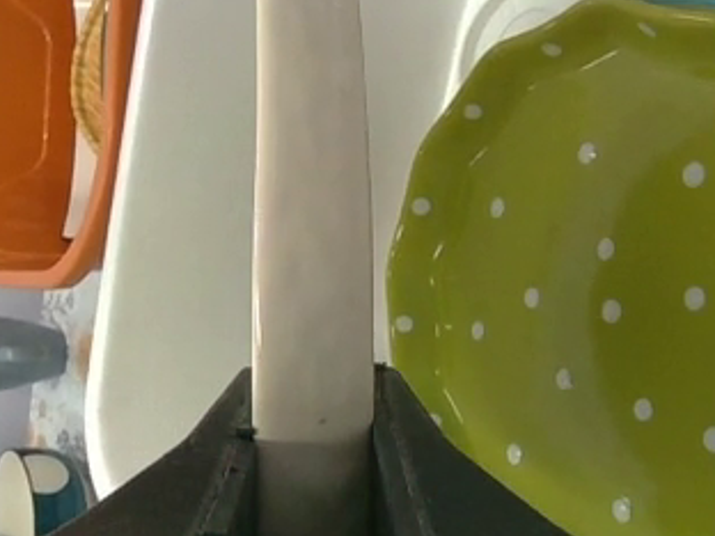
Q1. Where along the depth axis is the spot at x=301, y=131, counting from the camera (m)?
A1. About 0.115m.

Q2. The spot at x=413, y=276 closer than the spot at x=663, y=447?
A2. No.

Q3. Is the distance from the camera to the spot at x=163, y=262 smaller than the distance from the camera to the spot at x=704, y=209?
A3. No.

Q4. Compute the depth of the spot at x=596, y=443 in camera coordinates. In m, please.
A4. About 0.292m.

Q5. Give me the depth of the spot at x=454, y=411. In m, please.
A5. About 0.350m.

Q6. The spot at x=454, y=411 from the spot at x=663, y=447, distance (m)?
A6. About 0.097m.

